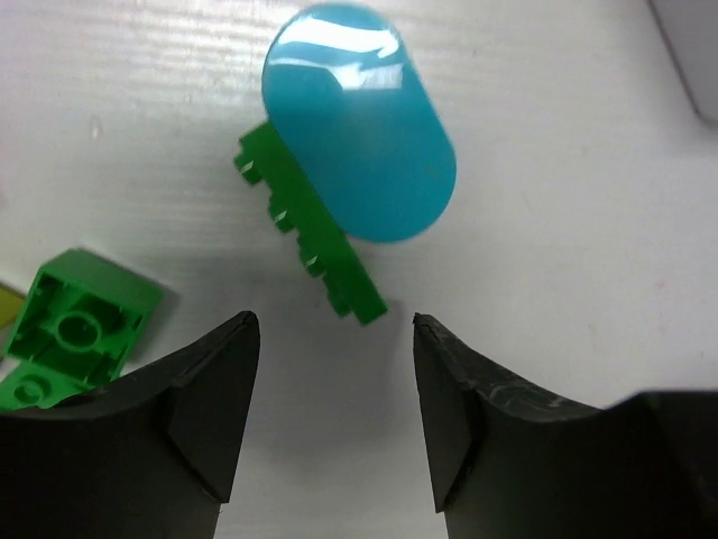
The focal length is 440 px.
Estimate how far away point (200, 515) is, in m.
0.094
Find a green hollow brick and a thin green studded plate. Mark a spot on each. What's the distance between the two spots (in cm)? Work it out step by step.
Green hollow brick: at (73, 326), depth ≈ 13.2 cm
Thin green studded plate: at (309, 236), depth ≈ 12.1 cm
Gap in the image plane ≈ 7.7 cm
Depth gap = 13.2 - 12.1 = 1.1 cm
Distance = √(gap in the image plane² + depth gap²) = √(7.7² + 1.1²) = 7.8 cm
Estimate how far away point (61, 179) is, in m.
0.136
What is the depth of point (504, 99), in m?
0.148
